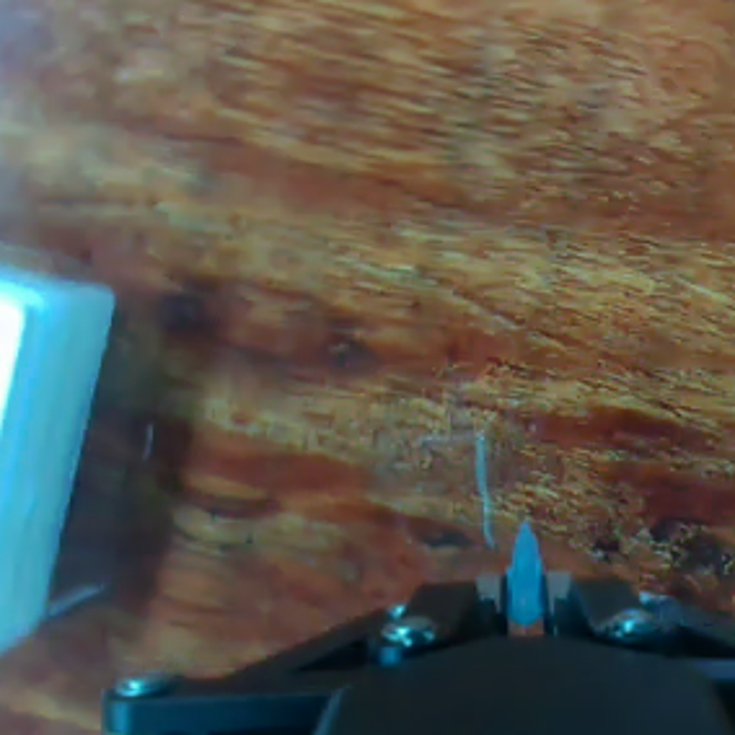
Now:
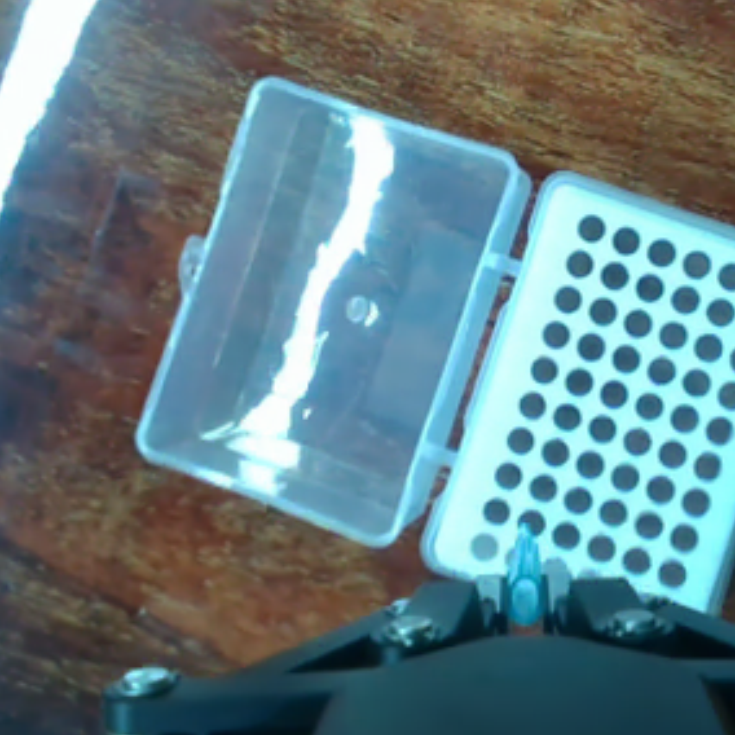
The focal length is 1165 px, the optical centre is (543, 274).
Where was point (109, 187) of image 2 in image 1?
out of view
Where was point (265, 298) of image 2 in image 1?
out of view
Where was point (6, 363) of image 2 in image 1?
out of view
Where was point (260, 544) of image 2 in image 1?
out of view
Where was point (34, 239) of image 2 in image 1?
out of view
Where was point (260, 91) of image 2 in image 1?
out of view
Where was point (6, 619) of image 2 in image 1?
out of view
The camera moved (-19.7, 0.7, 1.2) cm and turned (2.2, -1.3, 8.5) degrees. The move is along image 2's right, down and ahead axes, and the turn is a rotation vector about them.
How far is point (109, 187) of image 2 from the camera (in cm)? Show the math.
In image 1: out of view, so can't triangulate
Estimated depth ≈ 39.3 cm
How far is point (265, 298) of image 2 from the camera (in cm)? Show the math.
In image 1: out of view, so can't triangulate
Estimated depth ≈ 38.8 cm
